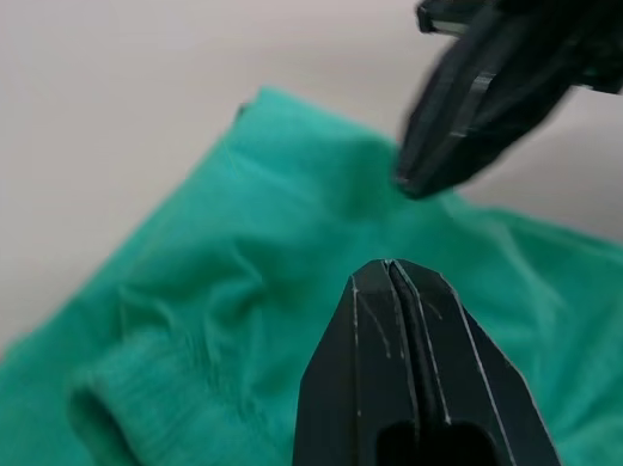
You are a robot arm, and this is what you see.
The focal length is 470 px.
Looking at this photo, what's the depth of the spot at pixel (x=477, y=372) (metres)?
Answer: Roughly 0.063 m.
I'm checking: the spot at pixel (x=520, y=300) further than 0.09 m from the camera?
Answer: Yes
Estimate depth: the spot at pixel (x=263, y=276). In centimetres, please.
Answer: About 15.4 cm from the camera.
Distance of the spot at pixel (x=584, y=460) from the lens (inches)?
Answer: The depth is 5.1 in.
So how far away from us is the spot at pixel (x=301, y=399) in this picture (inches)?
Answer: About 2.6 in from the camera.
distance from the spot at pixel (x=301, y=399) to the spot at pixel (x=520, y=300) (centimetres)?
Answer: Estimated: 11.6 cm.
